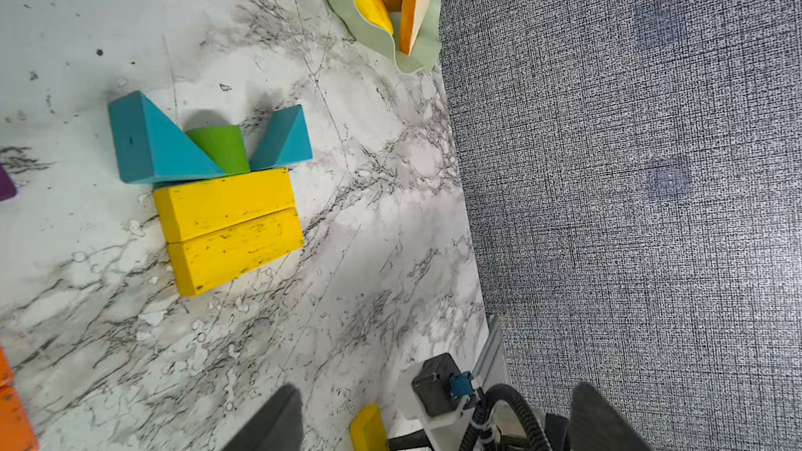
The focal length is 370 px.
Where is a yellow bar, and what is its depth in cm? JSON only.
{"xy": [215, 258], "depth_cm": 22.2}
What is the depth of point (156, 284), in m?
0.204
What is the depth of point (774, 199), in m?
0.545
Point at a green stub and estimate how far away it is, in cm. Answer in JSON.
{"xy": [219, 139], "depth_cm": 23.1}
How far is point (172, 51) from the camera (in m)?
0.226
